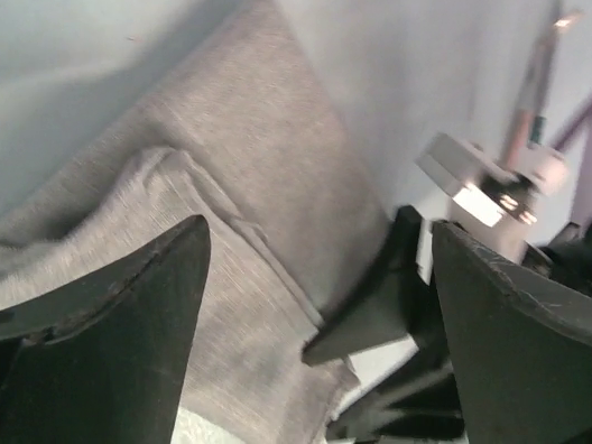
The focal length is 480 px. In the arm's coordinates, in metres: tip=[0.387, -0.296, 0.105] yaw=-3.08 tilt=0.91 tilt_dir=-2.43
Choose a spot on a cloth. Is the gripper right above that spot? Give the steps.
Cloth: at (228, 149)
Spot straight below the gripper: (183, 170)
Error right in the picture ≈ 0.026 m
Error up in the picture ≈ 0.001 m
Picture right, in the arm's axes = (cos(yaw), sin(yaw)) = (cos(-3.08), sin(-3.08)) = (-0.998, -0.062)
Picture up, in the arm's axes = (-sin(yaw), cos(yaw)) = (0.062, -0.998)
Move = error right × picture right + error up × picture up = 0.026 × (-0.998, -0.062) + 0.001 × (0.062, -0.998) = (-0.026, -0.003) m
New position = tip + move = (0.387, -0.296) + (-0.026, -0.003) = (0.361, -0.299) m
Distance to move = √((-0.026)² + (-0.003)²) = 0.026 m
Lined up (within 0.02 m)? 0.026 ≥ 0.02, so no
